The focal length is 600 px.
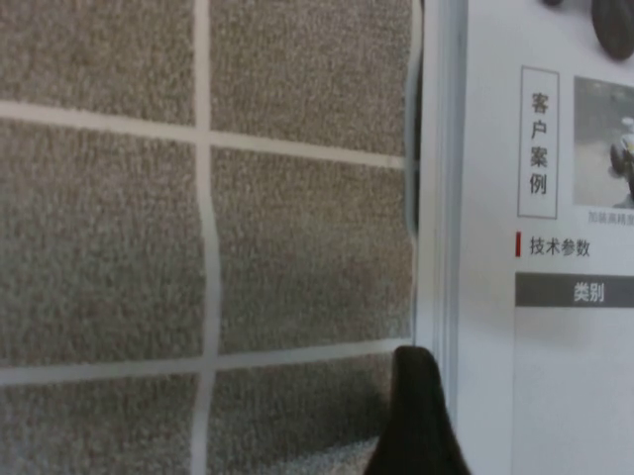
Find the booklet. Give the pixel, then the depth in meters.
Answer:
(539, 327), 0.143 meters

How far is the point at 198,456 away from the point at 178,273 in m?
0.033

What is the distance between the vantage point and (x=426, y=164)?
0.450ft

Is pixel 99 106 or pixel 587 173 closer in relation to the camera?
pixel 99 106

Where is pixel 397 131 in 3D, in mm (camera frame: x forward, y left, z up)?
(136, -19, 27)

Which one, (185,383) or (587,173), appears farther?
(587,173)

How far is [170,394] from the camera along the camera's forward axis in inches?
4.17

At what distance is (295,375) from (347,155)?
0.048 metres

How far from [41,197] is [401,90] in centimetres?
8.0

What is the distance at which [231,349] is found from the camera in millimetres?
112

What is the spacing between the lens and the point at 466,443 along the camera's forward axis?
13.5 cm

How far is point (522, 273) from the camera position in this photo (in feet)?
0.465

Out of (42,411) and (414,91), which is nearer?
(42,411)

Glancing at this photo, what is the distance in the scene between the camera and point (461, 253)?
13.8 centimetres

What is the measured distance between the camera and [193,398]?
10.8cm

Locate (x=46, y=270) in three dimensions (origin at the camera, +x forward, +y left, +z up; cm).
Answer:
(9.6, 4.3, -0.3)

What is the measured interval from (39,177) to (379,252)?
2.74 inches

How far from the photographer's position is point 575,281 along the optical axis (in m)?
0.146
